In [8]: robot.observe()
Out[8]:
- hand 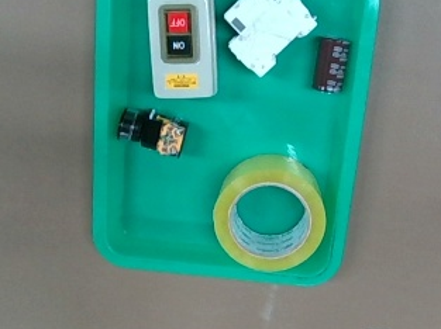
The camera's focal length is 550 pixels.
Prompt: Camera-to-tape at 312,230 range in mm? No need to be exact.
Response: 542 mm

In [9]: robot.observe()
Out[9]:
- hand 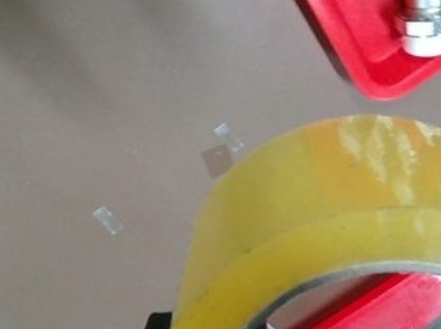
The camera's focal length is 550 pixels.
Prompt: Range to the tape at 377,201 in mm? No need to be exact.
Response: 117 mm

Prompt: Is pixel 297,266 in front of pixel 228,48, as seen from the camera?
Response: Yes

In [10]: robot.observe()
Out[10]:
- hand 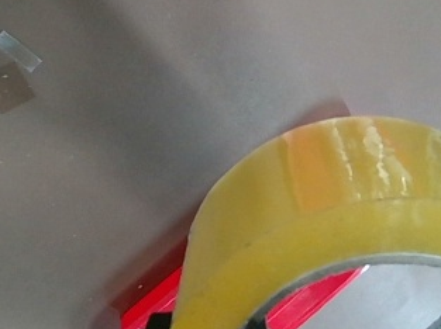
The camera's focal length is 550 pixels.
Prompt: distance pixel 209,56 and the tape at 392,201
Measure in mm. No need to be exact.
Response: 299 mm

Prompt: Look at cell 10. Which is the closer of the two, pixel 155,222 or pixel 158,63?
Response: Pixel 158,63

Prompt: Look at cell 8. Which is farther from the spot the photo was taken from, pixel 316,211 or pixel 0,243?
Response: Pixel 0,243

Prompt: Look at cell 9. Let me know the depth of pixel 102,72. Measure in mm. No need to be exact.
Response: 420 mm

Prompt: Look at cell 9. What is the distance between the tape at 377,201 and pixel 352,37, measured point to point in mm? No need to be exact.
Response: 357 mm

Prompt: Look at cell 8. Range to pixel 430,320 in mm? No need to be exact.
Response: 616 mm

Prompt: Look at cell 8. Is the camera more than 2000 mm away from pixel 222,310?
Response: No

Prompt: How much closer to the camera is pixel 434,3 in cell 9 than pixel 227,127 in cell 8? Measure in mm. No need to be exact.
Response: 157 mm

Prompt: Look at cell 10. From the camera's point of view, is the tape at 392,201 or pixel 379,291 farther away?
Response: Pixel 379,291

